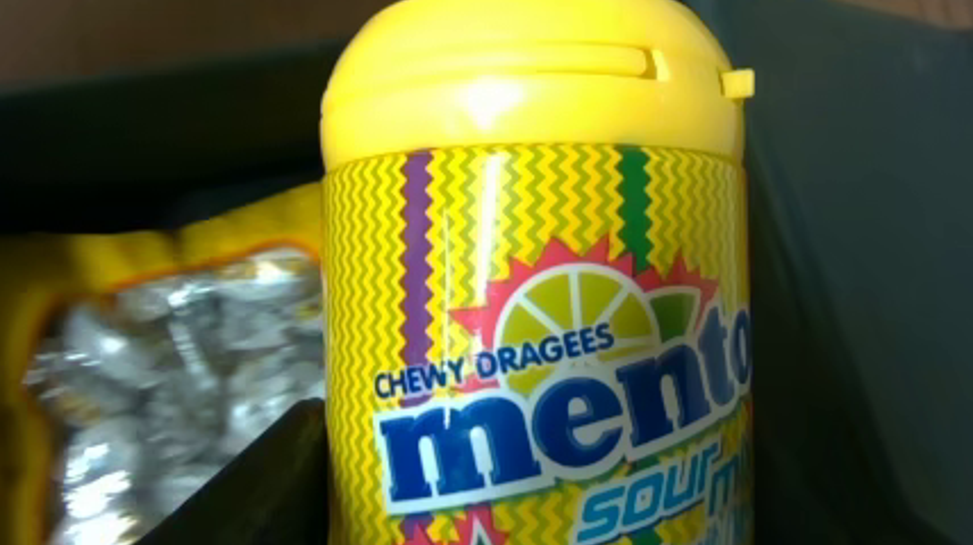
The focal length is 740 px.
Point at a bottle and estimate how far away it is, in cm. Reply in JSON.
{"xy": [539, 409], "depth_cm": 7.2}
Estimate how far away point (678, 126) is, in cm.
8.1
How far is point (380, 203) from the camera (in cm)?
8.0
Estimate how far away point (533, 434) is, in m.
0.072
